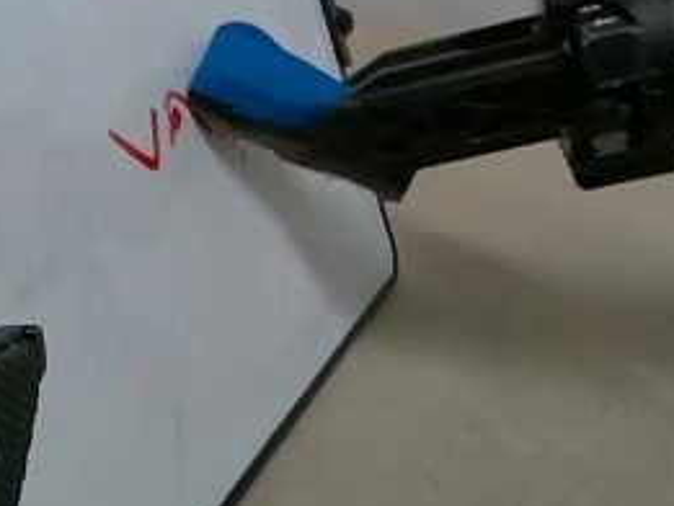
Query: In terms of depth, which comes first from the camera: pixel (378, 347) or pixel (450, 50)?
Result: pixel (450, 50)
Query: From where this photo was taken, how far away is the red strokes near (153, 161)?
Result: The camera is 258 millimeters from the red strokes near (153, 161).
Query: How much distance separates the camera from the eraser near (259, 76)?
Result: 277 millimeters, roughly.
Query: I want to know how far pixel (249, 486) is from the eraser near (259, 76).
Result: Close to 112 millimeters.
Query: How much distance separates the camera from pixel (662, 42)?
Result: Roughly 259 millimeters from the viewpoint.
